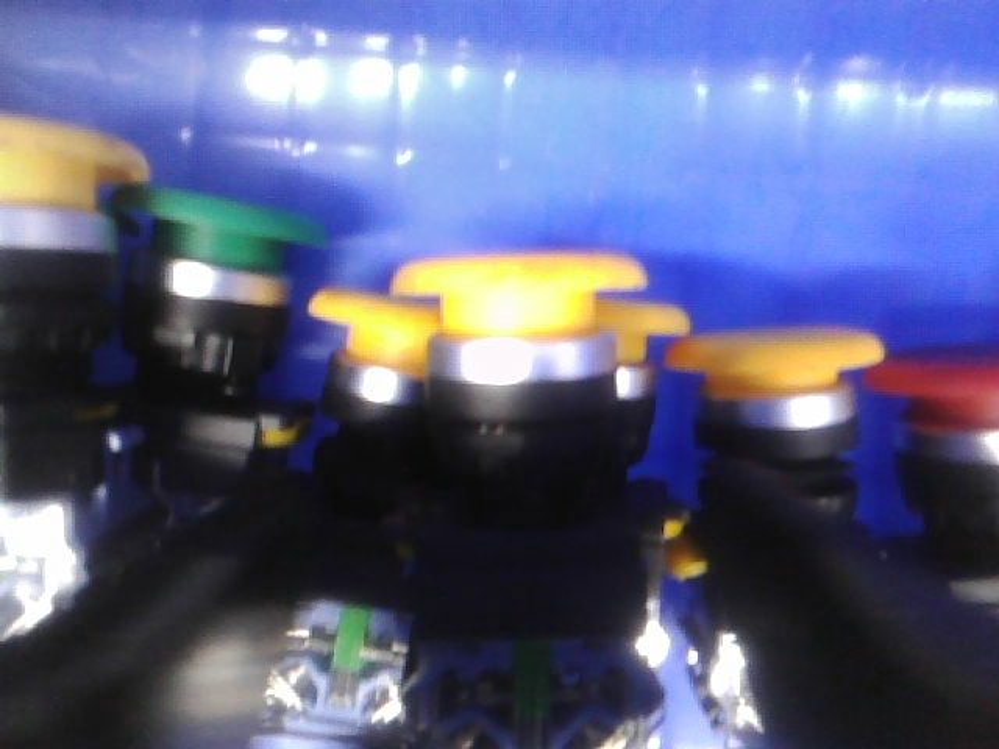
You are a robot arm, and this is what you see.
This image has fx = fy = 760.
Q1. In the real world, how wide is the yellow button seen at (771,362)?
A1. 0.5 inches

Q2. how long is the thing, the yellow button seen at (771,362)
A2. 1.4 inches

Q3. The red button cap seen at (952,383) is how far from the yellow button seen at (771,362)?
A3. 1.3 inches

